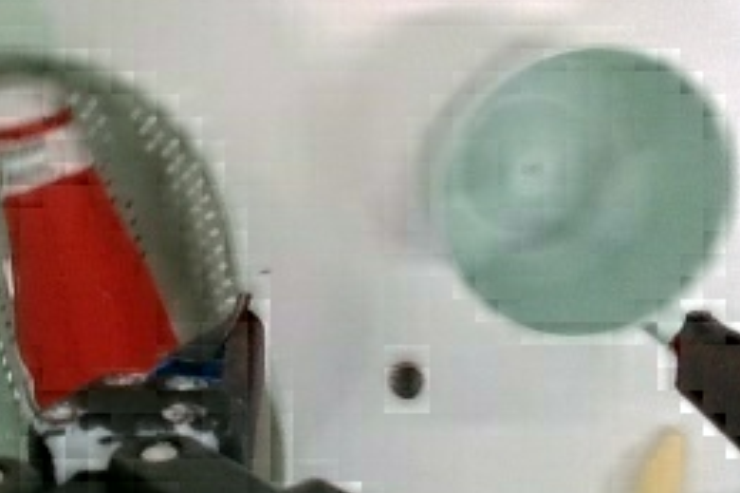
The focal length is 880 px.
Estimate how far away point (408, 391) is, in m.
0.429
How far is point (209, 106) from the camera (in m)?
0.442
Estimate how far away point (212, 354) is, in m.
0.133
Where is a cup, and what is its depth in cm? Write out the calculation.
Location: (582, 186)
Edges: (468, 282), (710, 97)
Apparent span = √((710 - 468)² + (282 - 97)²) = 305 px
Actual span ≈ 14.0 cm
Depth = focal length × actual span / apparent span = 880 × 14.0 / 305 = 40.4 cm
